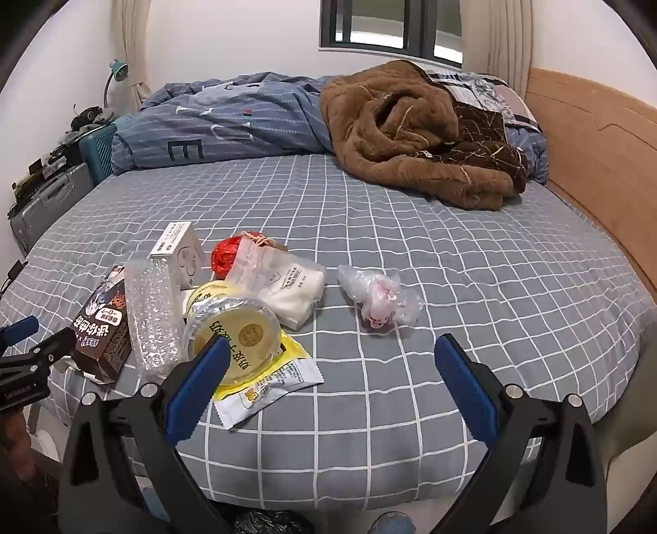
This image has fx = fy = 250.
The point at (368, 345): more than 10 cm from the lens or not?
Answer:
Yes.
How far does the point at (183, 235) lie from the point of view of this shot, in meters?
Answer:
About 0.294 m.
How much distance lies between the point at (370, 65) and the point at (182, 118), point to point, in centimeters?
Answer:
About 86.5 cm.
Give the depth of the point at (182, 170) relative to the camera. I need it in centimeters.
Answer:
About 73.1 cm.
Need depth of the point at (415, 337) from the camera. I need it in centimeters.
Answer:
About 27.0 cm.
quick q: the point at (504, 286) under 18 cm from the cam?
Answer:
No.
